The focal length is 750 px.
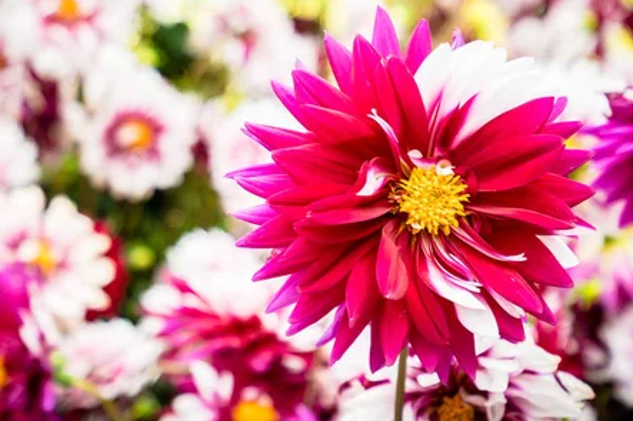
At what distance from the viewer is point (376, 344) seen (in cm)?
31

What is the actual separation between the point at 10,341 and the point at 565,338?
1.24 feet

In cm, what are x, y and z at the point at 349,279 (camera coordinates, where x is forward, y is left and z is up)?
(31, -1, -3)

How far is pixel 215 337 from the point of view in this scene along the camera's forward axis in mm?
484

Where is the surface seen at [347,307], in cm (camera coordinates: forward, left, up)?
(30, -1, -4)

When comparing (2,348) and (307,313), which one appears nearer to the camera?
(307,313)

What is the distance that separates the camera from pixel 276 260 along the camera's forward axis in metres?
0.30

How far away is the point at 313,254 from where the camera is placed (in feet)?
1.02

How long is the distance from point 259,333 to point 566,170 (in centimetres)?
23

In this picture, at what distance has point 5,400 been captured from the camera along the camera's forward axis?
1.69 ft

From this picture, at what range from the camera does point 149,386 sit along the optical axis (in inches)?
27.5

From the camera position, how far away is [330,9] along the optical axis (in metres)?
0.87

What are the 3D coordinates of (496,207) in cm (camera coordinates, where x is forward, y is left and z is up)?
(32, -8, 0)

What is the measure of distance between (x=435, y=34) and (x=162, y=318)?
1.82 feet

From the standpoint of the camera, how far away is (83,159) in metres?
0.70

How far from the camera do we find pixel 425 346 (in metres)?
0.31

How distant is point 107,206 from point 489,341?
0.62 meters

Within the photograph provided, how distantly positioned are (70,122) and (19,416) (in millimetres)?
330

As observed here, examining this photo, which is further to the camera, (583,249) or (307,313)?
(583,249)

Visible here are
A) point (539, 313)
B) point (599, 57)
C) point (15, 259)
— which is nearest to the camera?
point (539, 313)

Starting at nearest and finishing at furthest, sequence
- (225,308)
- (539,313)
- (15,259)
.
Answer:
(539,313), (225,308), (15,259)

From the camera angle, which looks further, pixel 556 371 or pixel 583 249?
pixel 583 249

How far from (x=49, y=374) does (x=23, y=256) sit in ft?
0.39
